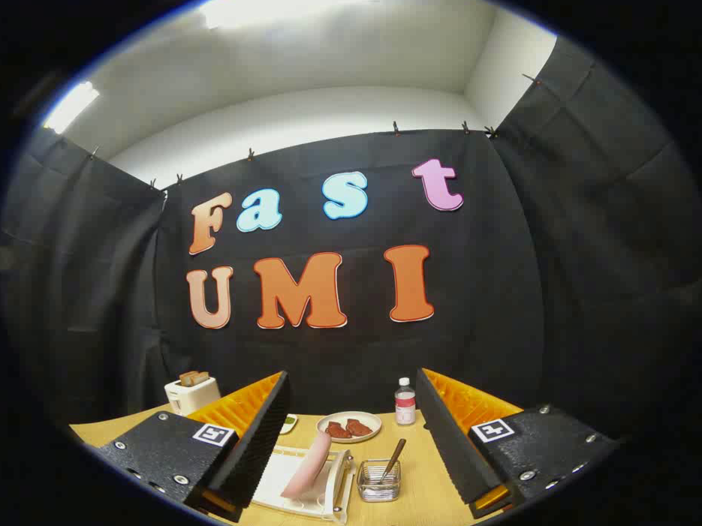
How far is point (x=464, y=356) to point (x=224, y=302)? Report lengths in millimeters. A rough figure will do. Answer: Roughly 942mm in a straight line.
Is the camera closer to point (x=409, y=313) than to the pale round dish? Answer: no
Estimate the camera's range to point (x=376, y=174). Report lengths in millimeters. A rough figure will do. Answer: Approximately 964mm.
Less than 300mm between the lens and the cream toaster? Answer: no
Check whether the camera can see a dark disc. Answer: no
